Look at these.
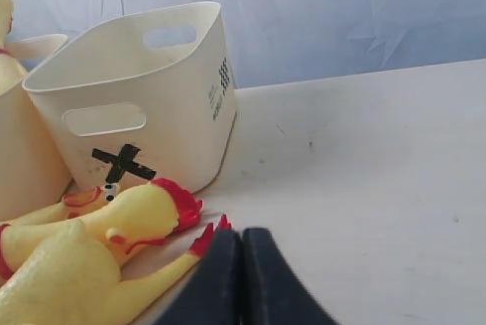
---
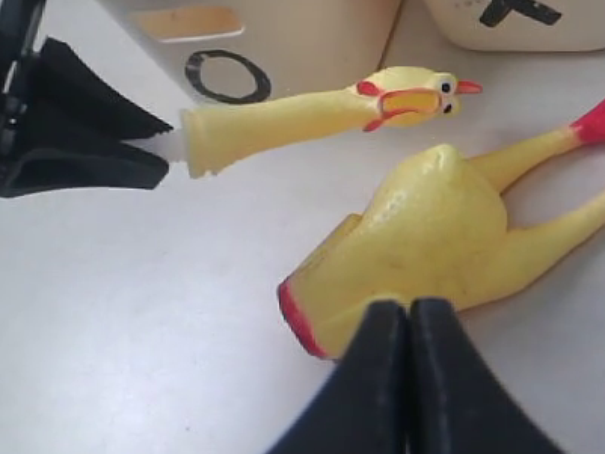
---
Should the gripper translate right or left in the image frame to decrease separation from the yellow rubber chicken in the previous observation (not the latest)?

left

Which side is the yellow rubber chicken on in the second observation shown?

right

